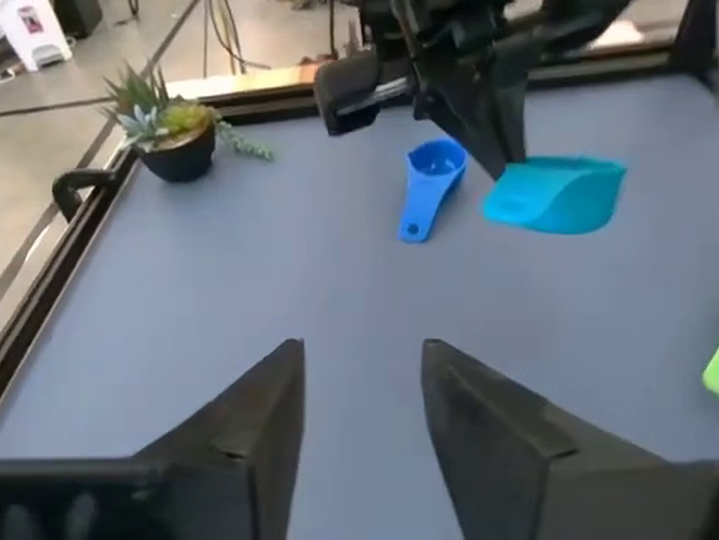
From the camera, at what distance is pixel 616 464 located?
5.8cm

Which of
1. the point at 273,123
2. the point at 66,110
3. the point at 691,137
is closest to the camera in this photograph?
the point at 691,137

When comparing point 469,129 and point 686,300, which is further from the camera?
point 686,300

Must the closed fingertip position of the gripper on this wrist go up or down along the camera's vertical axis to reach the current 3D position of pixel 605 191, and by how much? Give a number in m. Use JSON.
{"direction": "up", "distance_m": 0.062}

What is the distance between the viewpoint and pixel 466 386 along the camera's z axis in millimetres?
82

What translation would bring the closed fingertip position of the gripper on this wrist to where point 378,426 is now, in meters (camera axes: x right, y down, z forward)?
(0.011, 0.089, 0.230)

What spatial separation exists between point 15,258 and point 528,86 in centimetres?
213.9

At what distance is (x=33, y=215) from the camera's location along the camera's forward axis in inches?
84.82

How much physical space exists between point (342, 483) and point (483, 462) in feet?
0.865

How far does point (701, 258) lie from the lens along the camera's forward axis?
419 mm

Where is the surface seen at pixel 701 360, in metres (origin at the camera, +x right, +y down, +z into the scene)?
(0.236, 0.063, 0.354)

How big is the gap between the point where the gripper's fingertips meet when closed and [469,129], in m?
0.219

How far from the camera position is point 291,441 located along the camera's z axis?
0.277 feet

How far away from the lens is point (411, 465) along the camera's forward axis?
0.319 metres

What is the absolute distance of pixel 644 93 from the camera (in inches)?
23.90

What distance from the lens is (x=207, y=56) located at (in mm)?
3175

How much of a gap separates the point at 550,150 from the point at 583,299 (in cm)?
21.5

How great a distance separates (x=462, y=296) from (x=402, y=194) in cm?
15.3

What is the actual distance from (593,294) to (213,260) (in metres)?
0.345

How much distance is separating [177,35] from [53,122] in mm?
1252

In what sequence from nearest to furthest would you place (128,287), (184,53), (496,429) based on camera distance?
1. (496,429)
2. (128,287)
3. (184,53)

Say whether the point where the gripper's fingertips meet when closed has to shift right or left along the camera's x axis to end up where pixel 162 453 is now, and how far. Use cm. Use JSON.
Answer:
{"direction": "left", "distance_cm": 2.4}

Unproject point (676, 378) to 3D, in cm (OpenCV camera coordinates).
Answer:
(21.4, 7.4, 34.5)

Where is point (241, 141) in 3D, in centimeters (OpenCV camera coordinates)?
(-15.4, -16.6, 62.1)

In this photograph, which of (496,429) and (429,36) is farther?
(429,36)

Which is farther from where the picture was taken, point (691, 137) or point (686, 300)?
point (691, 137)

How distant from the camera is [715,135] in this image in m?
0.534
